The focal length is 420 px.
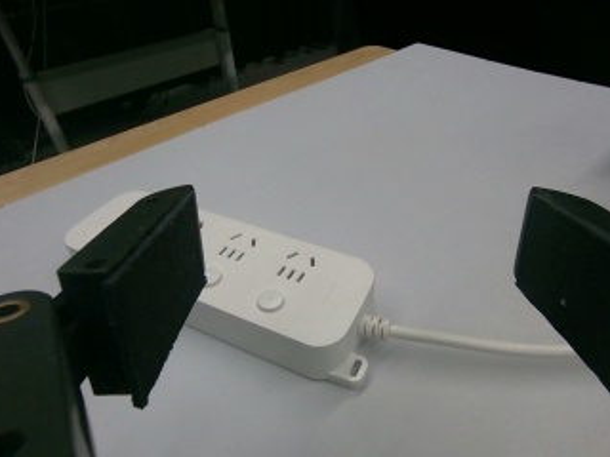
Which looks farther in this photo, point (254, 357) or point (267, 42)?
point (267, 42)

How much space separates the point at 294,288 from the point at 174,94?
2.32 meters

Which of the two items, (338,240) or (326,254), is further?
(338,240)

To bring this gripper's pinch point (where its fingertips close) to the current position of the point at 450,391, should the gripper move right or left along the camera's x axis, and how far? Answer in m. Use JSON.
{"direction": "right", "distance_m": 0.060}

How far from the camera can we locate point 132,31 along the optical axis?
78.33 inches

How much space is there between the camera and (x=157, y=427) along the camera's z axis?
21.0 cm

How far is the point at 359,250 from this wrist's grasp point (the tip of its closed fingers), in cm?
19.1

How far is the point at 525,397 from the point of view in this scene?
0.673 feet

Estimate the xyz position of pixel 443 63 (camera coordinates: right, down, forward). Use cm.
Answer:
(20.3, -24.1, 59.2)

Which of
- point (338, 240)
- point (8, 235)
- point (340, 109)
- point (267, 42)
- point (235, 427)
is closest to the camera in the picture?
point (235, 427)

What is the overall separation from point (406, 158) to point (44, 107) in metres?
1.61

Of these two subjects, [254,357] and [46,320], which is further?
[254,357]

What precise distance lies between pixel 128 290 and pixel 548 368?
22.6cm

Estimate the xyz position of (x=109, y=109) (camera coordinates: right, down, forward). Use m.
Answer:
(-0.956, -0.586, 2.087)

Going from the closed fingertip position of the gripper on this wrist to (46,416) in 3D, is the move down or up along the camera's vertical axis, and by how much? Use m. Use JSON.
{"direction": "down", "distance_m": 0.020}

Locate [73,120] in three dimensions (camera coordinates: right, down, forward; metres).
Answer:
(-1.026, -0.479, 1.896)

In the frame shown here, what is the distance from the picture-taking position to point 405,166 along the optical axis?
1.255 ft

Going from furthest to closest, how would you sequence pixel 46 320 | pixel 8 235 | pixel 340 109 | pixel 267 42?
1. pixel 267 42
2. pixel 340 109
3. pixel 8 235
4. pixel 46 320

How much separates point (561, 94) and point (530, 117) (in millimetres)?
86

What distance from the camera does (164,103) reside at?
2237 millimetres

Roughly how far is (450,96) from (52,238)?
44.7cm

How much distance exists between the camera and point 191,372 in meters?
0.23

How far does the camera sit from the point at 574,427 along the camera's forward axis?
0.19 meters

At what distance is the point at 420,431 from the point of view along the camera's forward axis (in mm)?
197

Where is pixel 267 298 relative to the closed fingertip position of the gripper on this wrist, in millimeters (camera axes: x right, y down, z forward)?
(-36, 36, 115)

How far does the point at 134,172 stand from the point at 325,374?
286 millimetres

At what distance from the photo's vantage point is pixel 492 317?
0.24 meters
